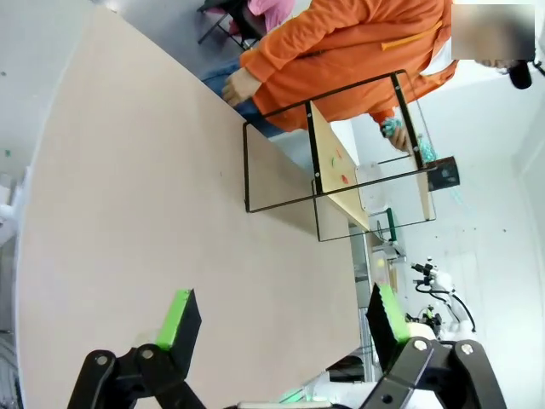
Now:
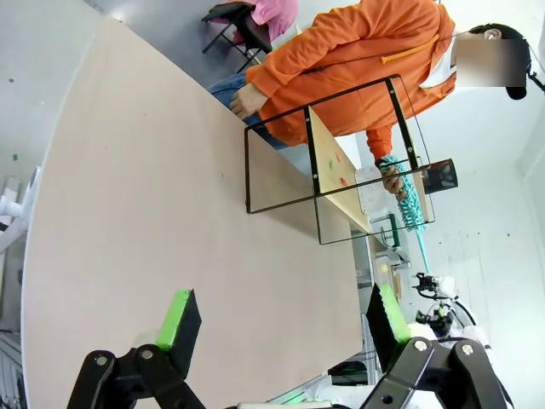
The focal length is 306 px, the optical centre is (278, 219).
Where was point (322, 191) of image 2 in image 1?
[324, 190]
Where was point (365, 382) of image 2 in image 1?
[362, 377]
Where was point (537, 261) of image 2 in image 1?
[533, 257]
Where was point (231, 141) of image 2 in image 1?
[229, 137]
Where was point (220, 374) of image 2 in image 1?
[219, 381]
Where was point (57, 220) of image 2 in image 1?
[46, 227]
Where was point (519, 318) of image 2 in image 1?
[514, 313]
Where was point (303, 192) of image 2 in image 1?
[303, 190]
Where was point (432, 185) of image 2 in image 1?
[434, 183]
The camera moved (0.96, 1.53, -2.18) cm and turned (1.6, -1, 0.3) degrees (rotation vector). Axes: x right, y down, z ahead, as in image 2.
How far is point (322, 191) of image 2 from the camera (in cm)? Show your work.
In image 1: (324, 190)
Lens distortion: small
With the camera's turn undone = (324, 190) rotated by (-1.6, 1, -0.3) degrees = (329, 198)
Parallax in x = 329 − 322 = 7 px, too small to triangulate
Depth ≈ 54.5 cm
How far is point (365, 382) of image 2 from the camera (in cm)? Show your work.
In image 1: (362, 377)
Lens distortion: too large to triangulate
Depth ≈ 234.2 cm
